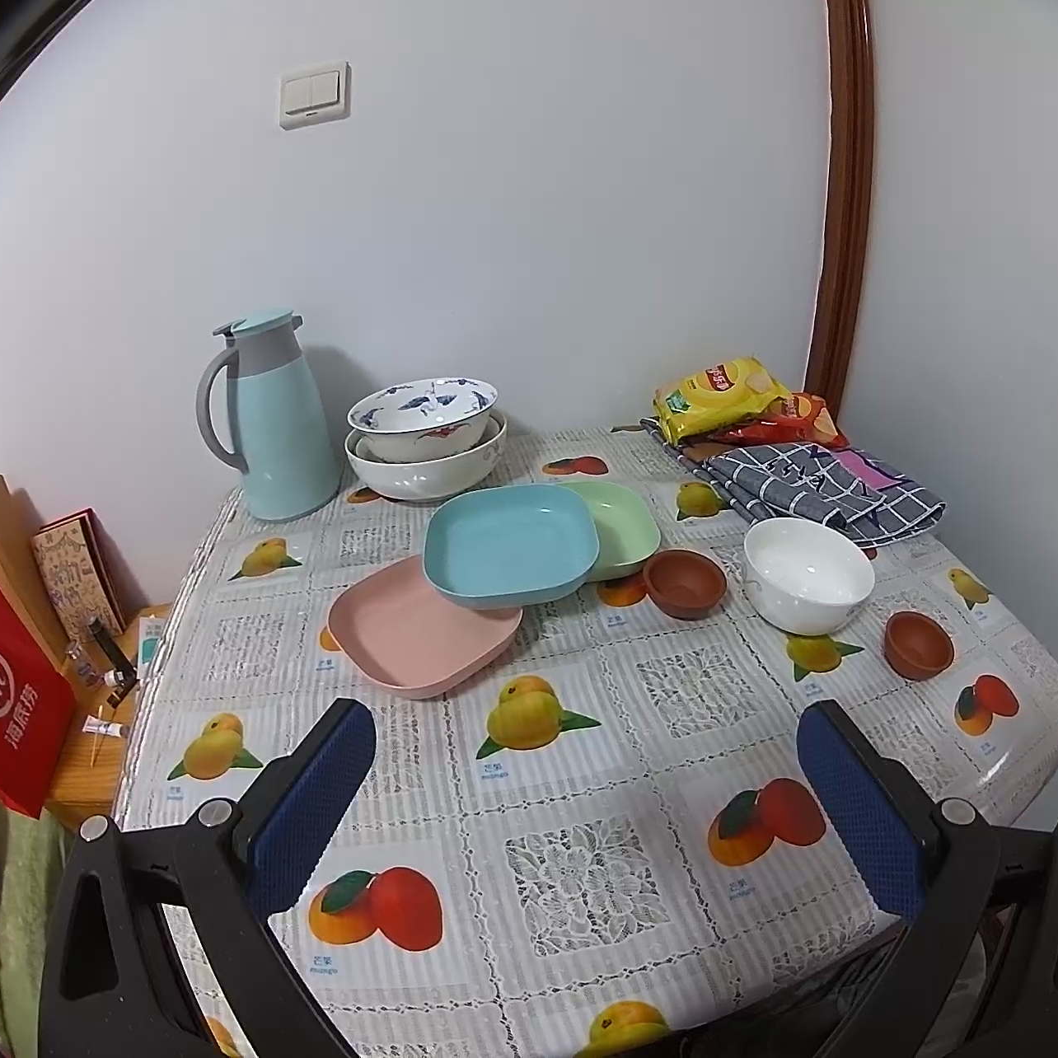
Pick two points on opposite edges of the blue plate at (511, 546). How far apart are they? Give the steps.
Real size ~ 14.5 cm
Opposite edges: (424, 553), (598, 539)
Size in the image = sqrt((598 - 424)**2 + (553 - 539)**2) = 175 px
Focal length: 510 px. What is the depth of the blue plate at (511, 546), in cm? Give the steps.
Depth = focal length * real size / size in the image = 510 * 14.5 / 175 = 42.3 cm
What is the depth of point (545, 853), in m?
0.261
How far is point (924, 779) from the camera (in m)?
0.287
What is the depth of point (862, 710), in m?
0.344
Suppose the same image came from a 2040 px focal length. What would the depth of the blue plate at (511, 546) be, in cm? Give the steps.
Depth = focal length * real size / size in the image = 2040 * 14.5 / 175 = 169.0 cm
